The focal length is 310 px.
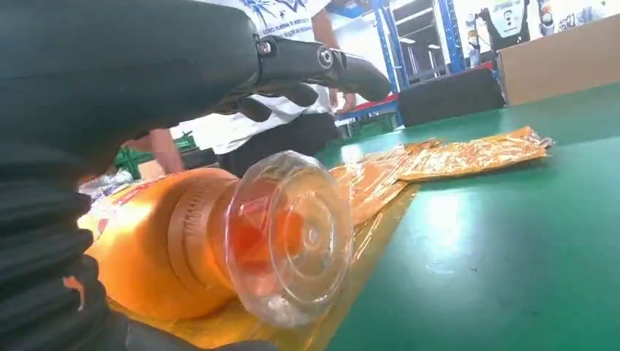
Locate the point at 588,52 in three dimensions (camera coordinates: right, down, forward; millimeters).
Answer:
(520, -238, 586)

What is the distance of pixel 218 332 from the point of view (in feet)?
0.506

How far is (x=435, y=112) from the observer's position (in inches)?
29.76

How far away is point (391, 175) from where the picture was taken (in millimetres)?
361

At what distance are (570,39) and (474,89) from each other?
0.182m

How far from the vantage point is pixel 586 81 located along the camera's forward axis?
599 mm

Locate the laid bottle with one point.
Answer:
[219, 241]

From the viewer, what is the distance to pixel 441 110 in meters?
0.748

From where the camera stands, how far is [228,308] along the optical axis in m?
0.172

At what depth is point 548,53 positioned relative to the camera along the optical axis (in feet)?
2.013

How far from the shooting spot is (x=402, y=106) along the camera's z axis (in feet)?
2.600

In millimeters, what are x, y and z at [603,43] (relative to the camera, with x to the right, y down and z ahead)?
(535, -248, 573)
